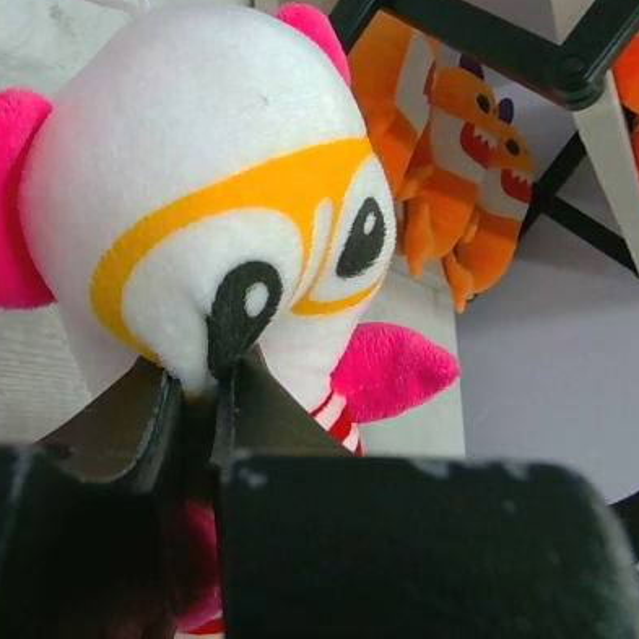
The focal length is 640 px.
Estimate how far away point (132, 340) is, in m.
0.112
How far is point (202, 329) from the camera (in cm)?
10.5
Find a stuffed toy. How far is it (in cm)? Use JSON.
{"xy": [192, 200], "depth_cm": 10.6}
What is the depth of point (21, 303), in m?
0.129
